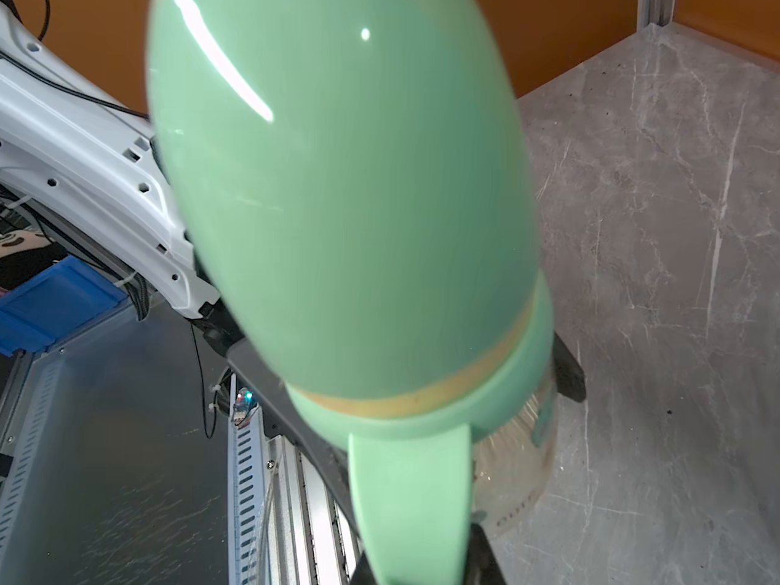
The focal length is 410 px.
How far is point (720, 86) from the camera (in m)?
0.572
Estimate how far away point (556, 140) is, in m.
0.622
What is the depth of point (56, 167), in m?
0.282
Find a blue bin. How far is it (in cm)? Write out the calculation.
Location: (69, 294)
Edges: (31, 278), (66, 336)
Apparent size = √((66 − 31)² + (336 − 278)²) = 68 px
Actual size ≈ 11.8 cm
Depth = focal length × actual size ÷ apparent size = 410 × 11.8 ÷ 68 = 71.1 cm
